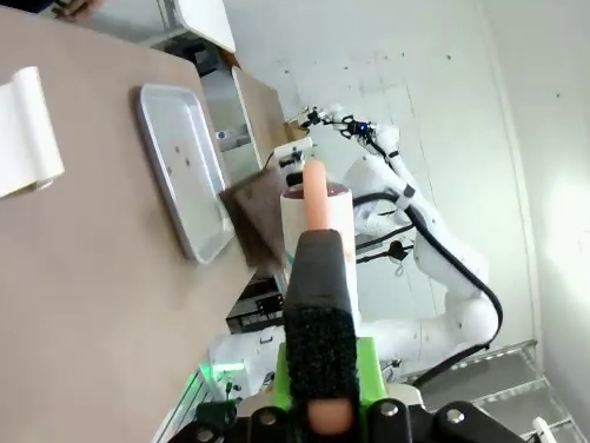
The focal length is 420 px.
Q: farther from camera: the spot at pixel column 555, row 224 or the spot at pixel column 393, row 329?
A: the spot at pixel column 555, row 224
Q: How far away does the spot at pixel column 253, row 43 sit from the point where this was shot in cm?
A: 398 centimeters
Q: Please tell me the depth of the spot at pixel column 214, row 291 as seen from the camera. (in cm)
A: 87 centimeters
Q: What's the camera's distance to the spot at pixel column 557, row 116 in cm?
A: 275 centimeters
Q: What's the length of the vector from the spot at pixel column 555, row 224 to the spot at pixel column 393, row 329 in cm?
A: 301 centimeters
